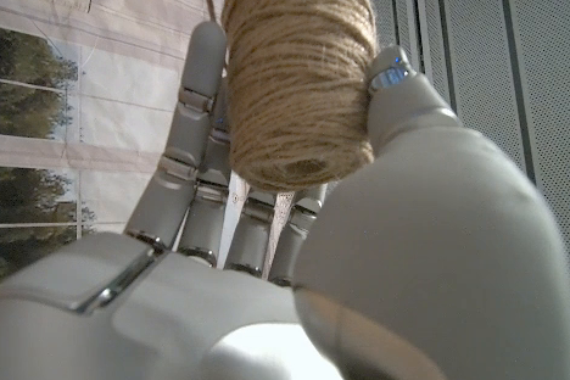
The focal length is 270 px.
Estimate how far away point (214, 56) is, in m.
0.101
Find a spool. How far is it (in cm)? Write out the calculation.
Position in the image: (295, 18)
Edge pixels: (229, 84), (365, 84)
Apparent size = 365 − 229 = 136 px
Physical size ≈ 4.9 cm
Distance from the camera = focal length × physical size / apparent size = 270 × 4.9 / 136 = 9.7 cm
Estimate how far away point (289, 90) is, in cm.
9.1
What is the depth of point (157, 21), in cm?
51.0
